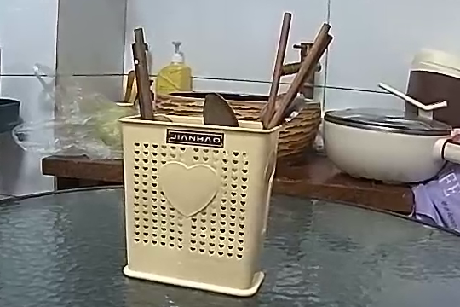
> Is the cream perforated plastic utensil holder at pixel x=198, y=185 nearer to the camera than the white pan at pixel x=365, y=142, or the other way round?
the cream perforated plastic utensil holder
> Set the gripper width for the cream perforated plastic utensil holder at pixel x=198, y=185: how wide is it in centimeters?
13.5 centimeters
